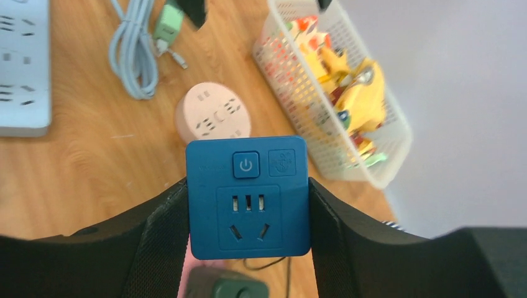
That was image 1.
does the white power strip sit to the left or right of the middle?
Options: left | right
left
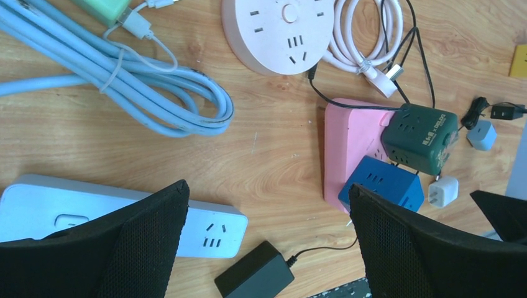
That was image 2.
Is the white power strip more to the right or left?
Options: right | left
left
